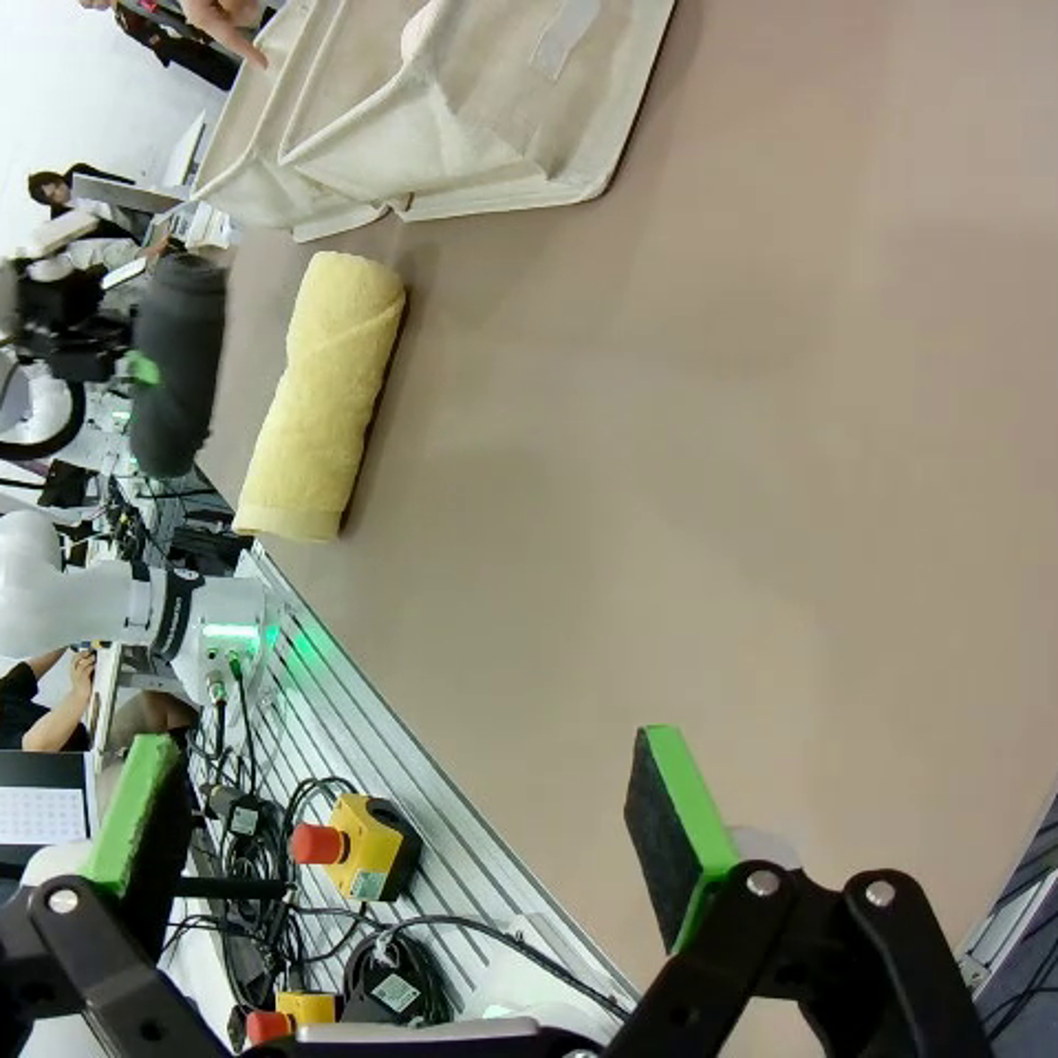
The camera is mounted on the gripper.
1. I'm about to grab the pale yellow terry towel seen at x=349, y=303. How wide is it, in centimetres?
7.1 centimetres wide.
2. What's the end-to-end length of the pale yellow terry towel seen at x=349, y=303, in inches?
around 8.2 inches
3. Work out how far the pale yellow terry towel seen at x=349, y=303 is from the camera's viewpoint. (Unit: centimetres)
Around 55.0 centimetres.
